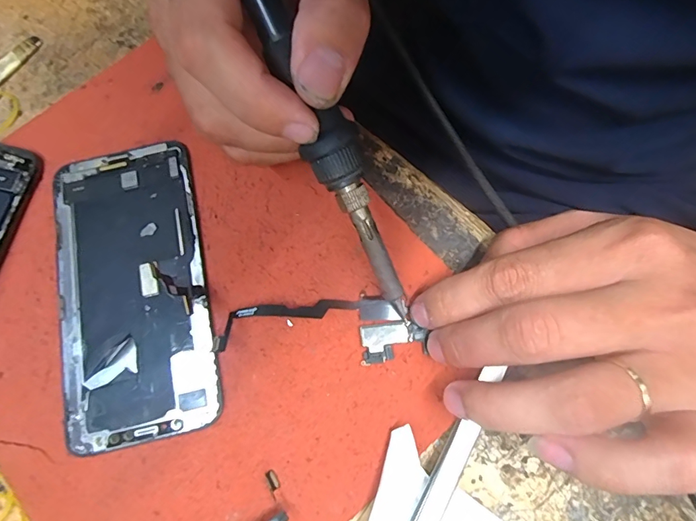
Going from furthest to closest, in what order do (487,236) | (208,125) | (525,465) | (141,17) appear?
(141,17), (487,236), (525,465), (208,125)

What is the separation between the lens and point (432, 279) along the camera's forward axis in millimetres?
198

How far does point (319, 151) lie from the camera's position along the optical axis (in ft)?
0.514

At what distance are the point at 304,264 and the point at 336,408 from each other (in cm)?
6.7

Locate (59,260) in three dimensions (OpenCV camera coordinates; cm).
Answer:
(-13.7, 0.0, 20.5)

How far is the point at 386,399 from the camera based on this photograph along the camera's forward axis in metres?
0.185

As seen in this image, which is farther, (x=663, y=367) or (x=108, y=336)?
(x=108, y=336)

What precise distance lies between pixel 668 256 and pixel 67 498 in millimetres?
246

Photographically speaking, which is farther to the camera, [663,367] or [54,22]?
[54,22]

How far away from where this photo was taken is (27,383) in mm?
192

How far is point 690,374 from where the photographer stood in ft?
0.448

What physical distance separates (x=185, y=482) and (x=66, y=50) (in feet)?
0.800

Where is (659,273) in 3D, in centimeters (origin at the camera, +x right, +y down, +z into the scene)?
(10.2, 0.4, 14.1)

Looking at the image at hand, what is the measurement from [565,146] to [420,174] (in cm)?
15.7

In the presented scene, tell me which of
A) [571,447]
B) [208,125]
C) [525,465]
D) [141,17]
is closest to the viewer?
[571,447]

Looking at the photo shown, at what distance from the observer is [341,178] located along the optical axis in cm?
16.1

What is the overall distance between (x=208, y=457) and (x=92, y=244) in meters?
0.114

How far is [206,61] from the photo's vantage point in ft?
0.438

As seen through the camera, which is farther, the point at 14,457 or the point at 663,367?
the point at 14,457

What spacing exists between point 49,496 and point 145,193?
13.8 centimetres

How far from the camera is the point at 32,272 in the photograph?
20.6cm

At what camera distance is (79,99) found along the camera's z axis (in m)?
0.233

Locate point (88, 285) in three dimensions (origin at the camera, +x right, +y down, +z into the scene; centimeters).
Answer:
(-12.1, 1.2, 20.1)
